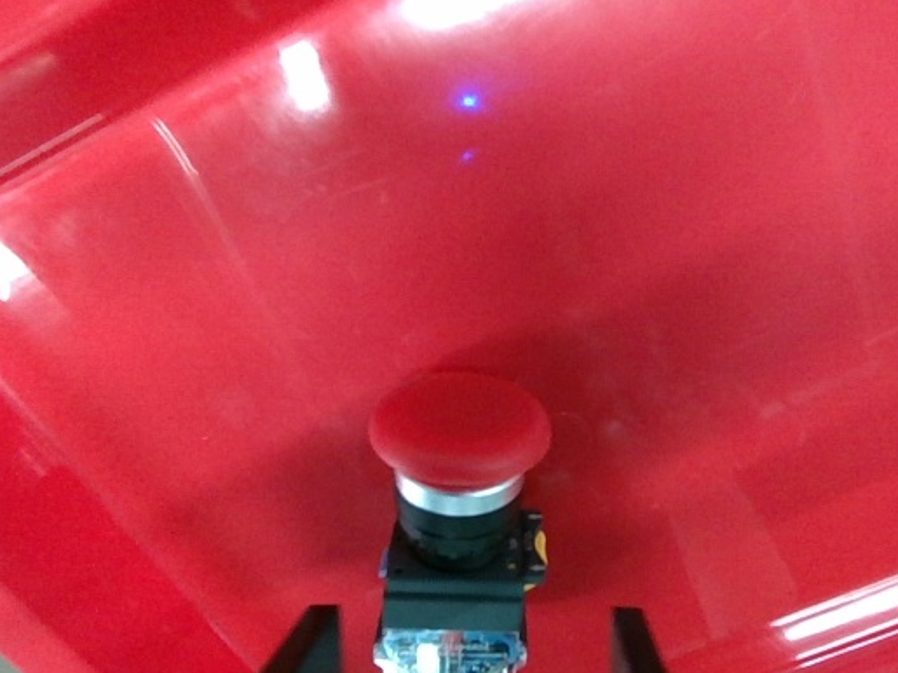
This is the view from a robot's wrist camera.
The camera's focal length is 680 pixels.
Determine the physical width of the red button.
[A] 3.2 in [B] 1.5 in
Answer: [B]
